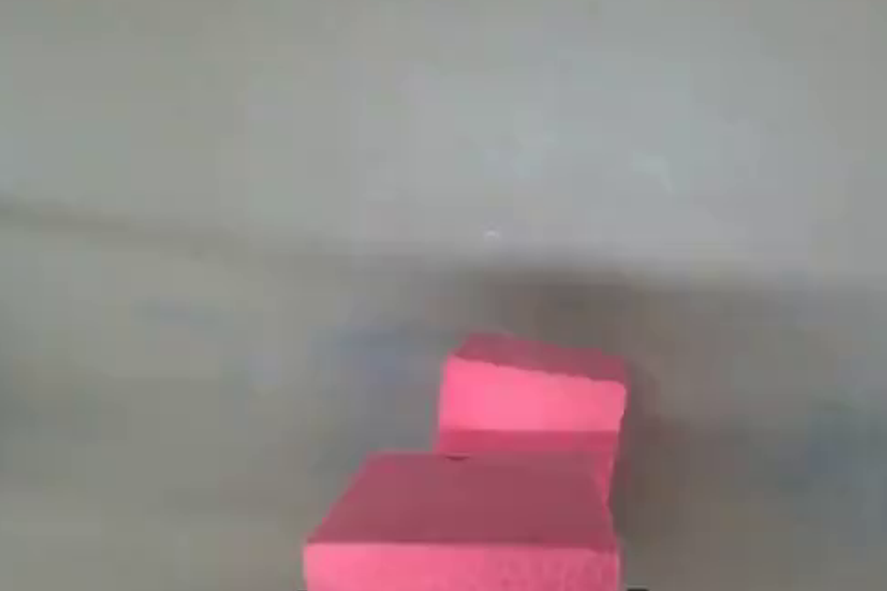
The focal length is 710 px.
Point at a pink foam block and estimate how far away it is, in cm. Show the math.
Pixel: (516, 394)
Opposite edges: (439, 393), (618, 428)
Apparent size = sqrt((618 - 439)**2 + (428 - 393)**2) = 182 px
True size ~ 6.1 cm
Distance = focal length * true size / apparent size = 710 * 6.1 / 182 = 23.8 cm
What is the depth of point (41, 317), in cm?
31.0
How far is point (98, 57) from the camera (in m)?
0.283
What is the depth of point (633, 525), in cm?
30.8
